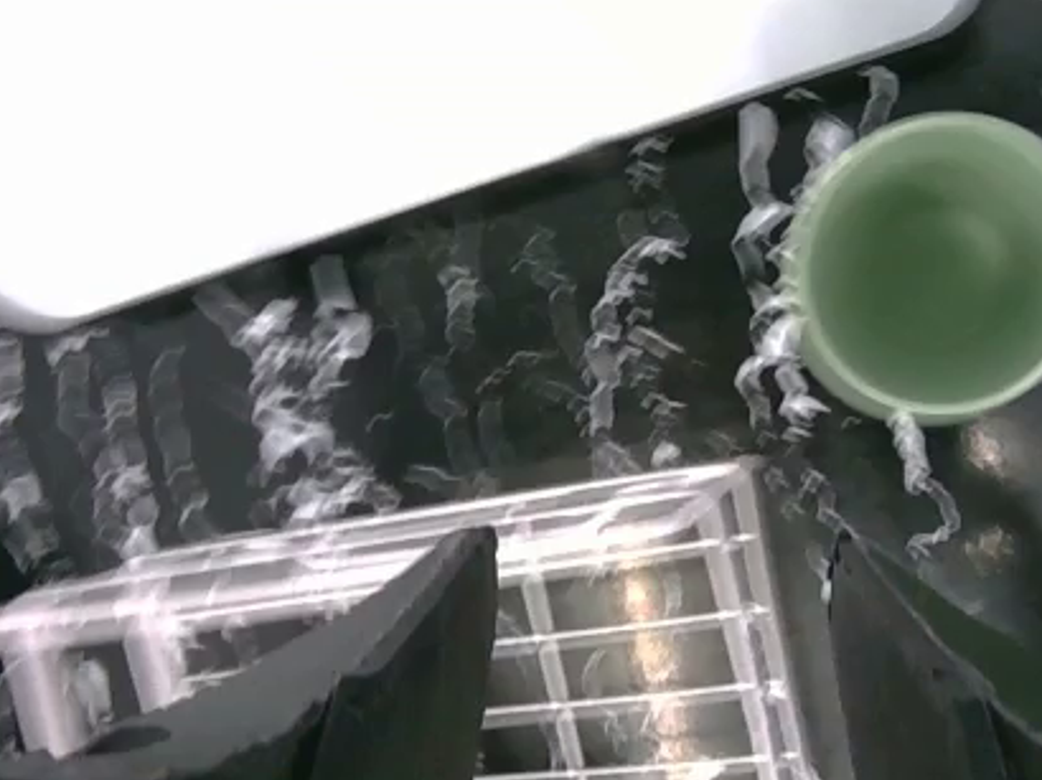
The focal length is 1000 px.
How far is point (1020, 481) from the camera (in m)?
0.36
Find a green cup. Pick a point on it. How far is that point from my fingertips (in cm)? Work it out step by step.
Where the fingertips would meet: pixel (656, 557), depth ≈ 14.9 cm
Green cup: pixel (944, 265), depth ≈ 35.5 cm
Ahead = object depth - fingertip depth = 35.5 - 14.9 = 20.6 cm
Right of the fingertips ≈ 10.0 cm
Down from the fingertips ≈ -7.7 cm
Distance = √(ahead² + right² + down²) = √(20.6² + 10.0² + (-7.7)²) = 24.2 cm
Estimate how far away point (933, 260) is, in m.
0.35
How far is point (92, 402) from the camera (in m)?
0.46
